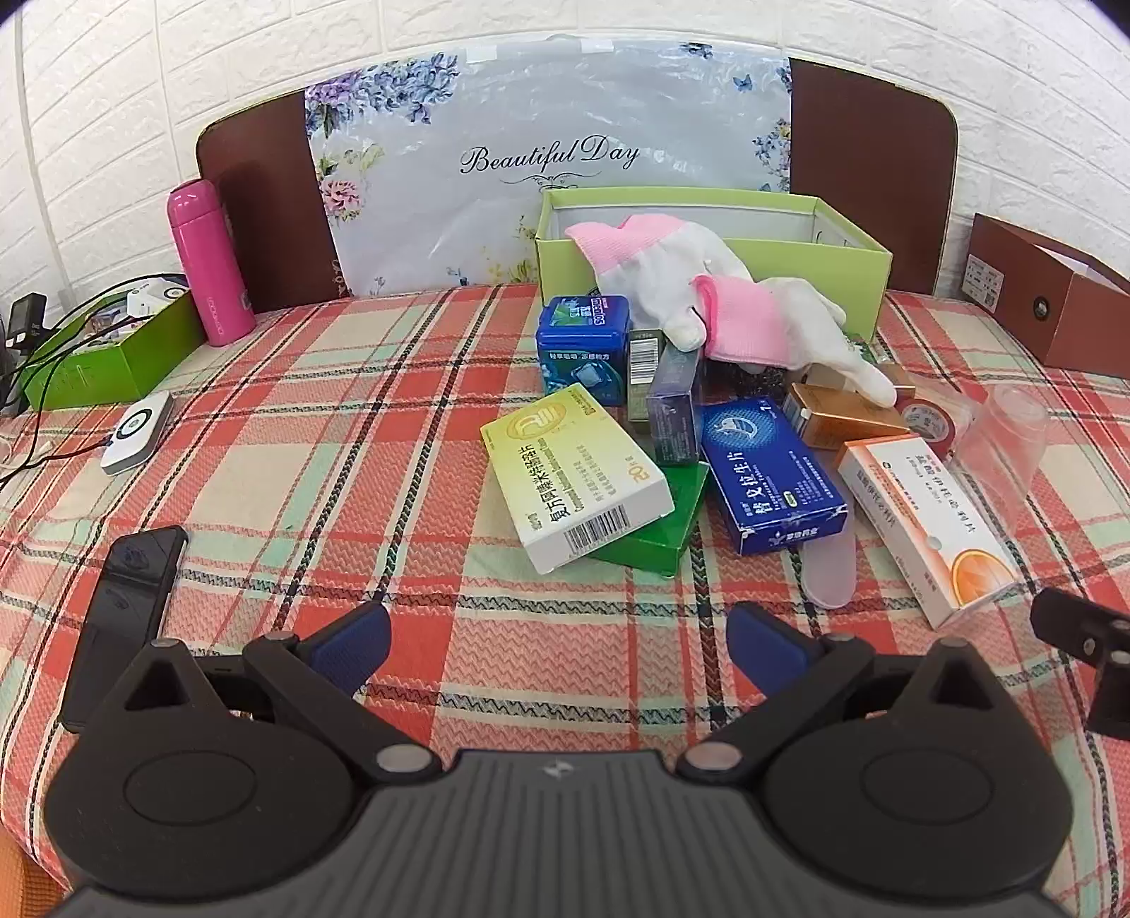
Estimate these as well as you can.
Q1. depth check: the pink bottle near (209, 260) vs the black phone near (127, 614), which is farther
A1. the pink bottle

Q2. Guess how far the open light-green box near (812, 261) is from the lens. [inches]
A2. 12.9 in

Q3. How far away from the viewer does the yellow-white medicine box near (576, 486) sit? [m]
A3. 0.225 m

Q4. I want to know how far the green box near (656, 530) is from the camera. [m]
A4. 0.231 m

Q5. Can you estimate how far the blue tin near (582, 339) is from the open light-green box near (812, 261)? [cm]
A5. 19.0 cm

